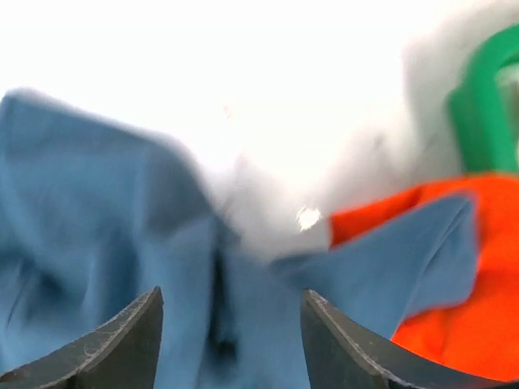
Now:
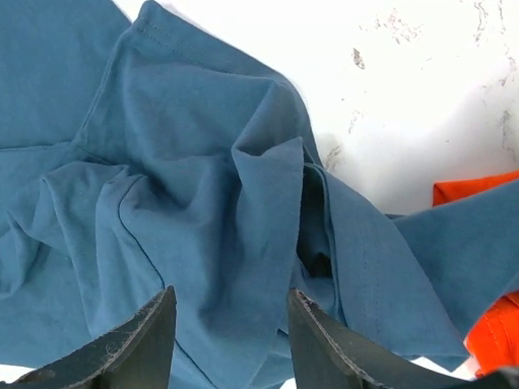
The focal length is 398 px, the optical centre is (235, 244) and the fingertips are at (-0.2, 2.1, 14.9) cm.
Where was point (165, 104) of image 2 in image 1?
[46, 191]
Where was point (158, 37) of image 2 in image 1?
[25, 127]
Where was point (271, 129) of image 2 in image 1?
[163, 199]
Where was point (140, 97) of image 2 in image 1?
[20, 189]
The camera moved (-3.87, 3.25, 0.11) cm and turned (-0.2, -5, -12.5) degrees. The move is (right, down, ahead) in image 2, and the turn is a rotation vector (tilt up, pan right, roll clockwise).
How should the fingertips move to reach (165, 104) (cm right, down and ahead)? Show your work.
Same point in image 1: (46, 191)
Lens distortion: small
Without the rotation = (46, 191) rotated by (0.2, 5, 12.5) degrees = (102, 157)
Shift in x = 102 - 165 = -63 px
Pixels from centre = 102 - 235 = -133 px
Depth = (focal length * move right - pixels from centre * move ahead) / shift = (398 * (-3.87) - (-133) * 0.11) / (-63) = (-1540.26 - (-14.63)) / (-63) = -1525.63 / (-63) = 24.2 cm
Right of the camera = (x - centre x) * depth / focal length = (165 - 235) * 24.2 / 398 = -4.3 cm
Down from the camera = (y - centre y) * depth / focal length = (104 - 244) * 24.2 / 398 = -8.5 cm
Offset = (right, down, depth) - fingertips = (-4.3, -8.5, 24.2) - (-0.2, 2.1, 14.9) = (-4.1, -10.6, 9.3) cm
Is that point where the fingertips would close? no
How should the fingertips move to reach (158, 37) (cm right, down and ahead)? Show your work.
Same point in image 1: (25, 127)
Lens distortion: small
Without the rotation = (25, 127) rotated by (0.2, 5, 12.5) degrees = (96, 92)
Shift in x = 96 - 158 = -62 px
Pixels from centre = 96 - 235 = -139 px
Depth = (focal length * move right - pixels from centre * move ahead) / shift = (398 * (-3.87) - (-139) * 0.11) / (-62) = (-1540.26 - (-15.29)) / (-62) = -1524.97 / (-62) = 24.6 cm
Right of the camera ≈ -4.8 cm
Down from the camera ≈ -13.0 cm
Offset = (right, down, depth) - fingertips = (-4.8, -13.0, 24.6) - (-0.2, 2.1, 14.9) = (-4.6, -15.1, 9.7) cm
Is that point where the fingertips would close? no
